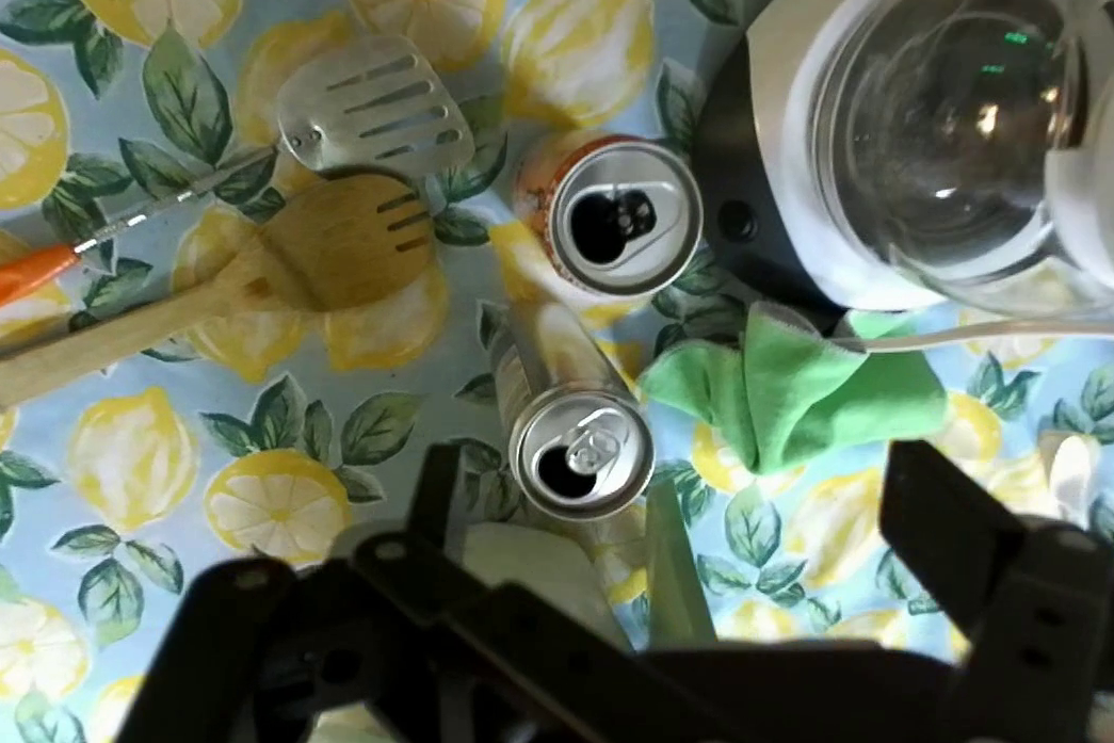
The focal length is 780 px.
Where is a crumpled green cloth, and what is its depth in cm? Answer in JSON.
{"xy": [804, 394], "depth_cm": 40.0}
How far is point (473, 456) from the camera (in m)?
0.458
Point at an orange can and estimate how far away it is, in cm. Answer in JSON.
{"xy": [612, 213], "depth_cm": 26.8}
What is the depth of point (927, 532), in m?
0.142
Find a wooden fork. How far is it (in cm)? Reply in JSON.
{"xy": [324, 241], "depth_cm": 40.2}
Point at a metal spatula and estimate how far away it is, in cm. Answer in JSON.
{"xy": [335, 103], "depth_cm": 37.3}
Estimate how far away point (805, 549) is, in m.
0.495
